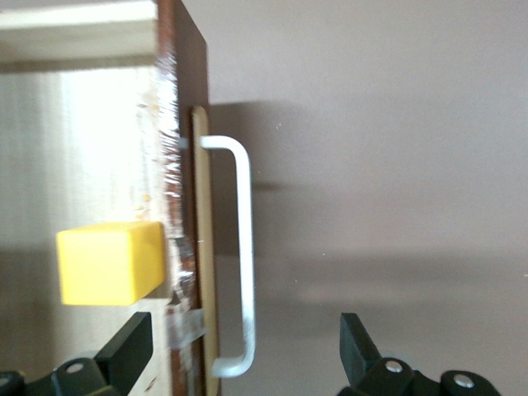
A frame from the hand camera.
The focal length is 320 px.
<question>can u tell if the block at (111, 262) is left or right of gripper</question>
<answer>Left!</answer>
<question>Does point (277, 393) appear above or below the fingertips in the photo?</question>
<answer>In the photo, point (277, 393) is below the fingertips.</answer>
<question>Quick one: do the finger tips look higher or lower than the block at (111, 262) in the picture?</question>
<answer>In the picture, the finger tips appear lower than the block at (111, 262).</answer>
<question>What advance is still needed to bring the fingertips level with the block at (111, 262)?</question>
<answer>That'd be 43 millimeters.</answer>
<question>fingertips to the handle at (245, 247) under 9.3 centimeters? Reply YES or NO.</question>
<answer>YES</answer>
